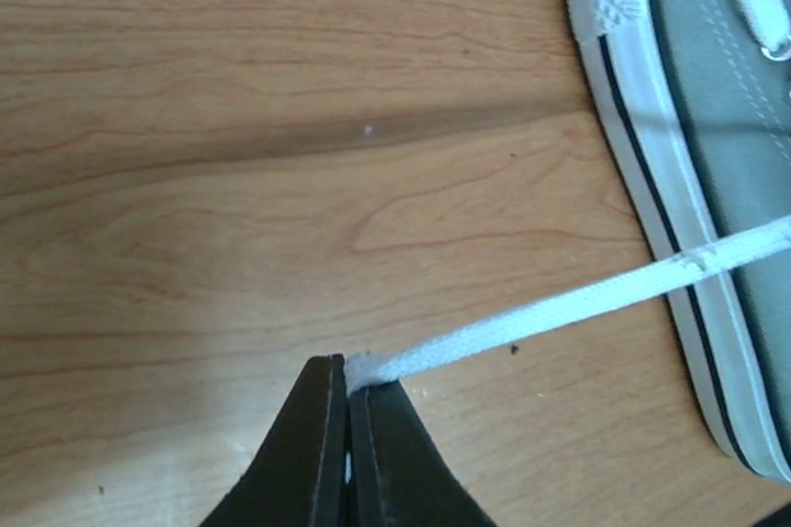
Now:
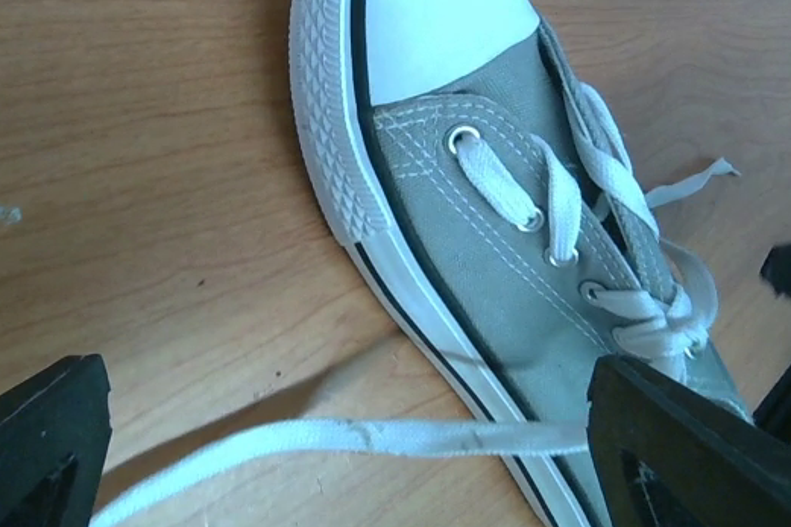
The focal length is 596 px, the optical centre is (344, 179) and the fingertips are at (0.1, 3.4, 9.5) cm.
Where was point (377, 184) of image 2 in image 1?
out of view
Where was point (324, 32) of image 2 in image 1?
out of view
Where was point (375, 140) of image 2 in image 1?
out of view
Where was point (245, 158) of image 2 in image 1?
out of view
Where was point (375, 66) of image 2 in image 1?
out of view
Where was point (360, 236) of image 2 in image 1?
[609, 26]
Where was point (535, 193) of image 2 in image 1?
out of view
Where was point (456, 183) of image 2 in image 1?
out of view
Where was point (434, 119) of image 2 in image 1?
out of view
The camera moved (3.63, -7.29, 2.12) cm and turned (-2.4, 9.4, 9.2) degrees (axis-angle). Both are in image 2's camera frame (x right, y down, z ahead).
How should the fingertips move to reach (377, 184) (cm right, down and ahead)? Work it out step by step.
Same point in image 1: out of view, so can't triangulate
Depth by eye ≈ 15.8 cm
Right of the camera = (x − centre x) × depth ÷ focal length = (377 − 344) × 15.8 ÷ 596 = 0.9 cm
Down from the camera = (y − centre y) × depth ÷ focal length = (184 − 179) × 15.8 ÷ 596 = 0.1 cm
Offset = (right, down, depth) − fingertips = (0.9, 0.1, 15.8) − (0.1, 3.4, 9.5) = (0.8, -3.3, 6.3) cm
Is that point where the fingertips would close? no
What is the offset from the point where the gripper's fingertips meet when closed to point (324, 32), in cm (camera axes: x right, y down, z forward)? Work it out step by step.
Same point in image 1: out of view, so can't triangulate
Depth by eye ≈ 15.2 cm
Right of the camera = (x − centre x) × depth ÷ focal length = (324 − 344) × 15.2 ÷ 596 = -0.5 cm
Down from the camera = (y − centre y) × depth ÷ focal length = (32 − 179) × 15.2 ÷ 596 = -3.7 cm
Offset = (right, down, depth) − fingertips = (-0.5, -3.7, 15.2) − (0.1, 3.4, 9.5) = (-0.6, -7.1, 5.7) cm
Is that point where the fingertips would close? no
